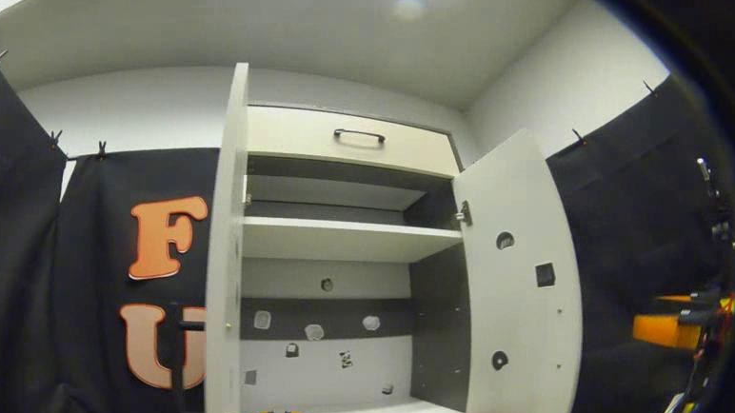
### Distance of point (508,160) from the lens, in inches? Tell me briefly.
Maybe 21.2 in.

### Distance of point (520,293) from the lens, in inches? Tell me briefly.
Maybe 18.8 in.

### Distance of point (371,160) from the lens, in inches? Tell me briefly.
Maybe 25.1 in.

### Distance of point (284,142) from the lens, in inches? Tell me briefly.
Maybe 22.2 in.

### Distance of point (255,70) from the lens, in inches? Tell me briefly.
Maybe 74.0 in.

